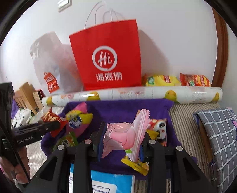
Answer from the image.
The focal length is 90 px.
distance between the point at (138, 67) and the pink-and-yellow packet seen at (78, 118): 23 cm
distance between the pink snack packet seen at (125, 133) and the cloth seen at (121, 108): 19 cm
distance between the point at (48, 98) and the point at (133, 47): 42 cm
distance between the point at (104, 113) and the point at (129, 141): 21 cm
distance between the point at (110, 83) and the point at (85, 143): 26 cm
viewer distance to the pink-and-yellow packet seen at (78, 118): 21 cm
